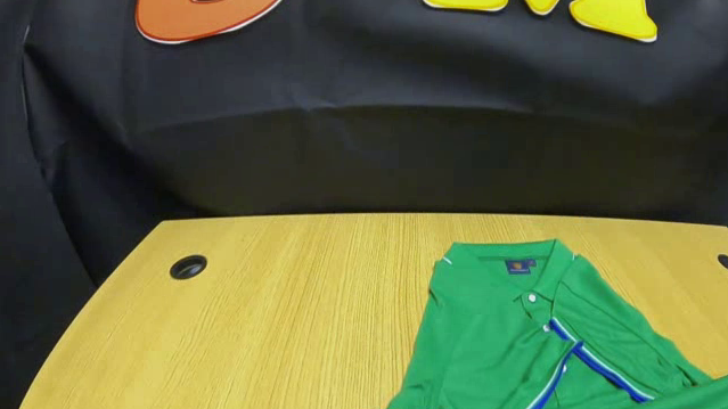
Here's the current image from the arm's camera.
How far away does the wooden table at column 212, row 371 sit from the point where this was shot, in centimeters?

It's 27.2 centimeters away.

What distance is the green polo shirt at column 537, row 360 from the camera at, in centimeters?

It's about 24.4 centimeters away.

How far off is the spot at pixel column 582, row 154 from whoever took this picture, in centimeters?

I'd estimate 46.1 centimeters.

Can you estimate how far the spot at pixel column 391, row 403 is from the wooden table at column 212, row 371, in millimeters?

The distance is about 164 millimeters.

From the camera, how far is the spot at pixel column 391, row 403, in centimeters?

Somewhere near 22.5 centimeters.

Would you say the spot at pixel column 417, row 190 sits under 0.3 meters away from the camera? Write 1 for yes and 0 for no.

0

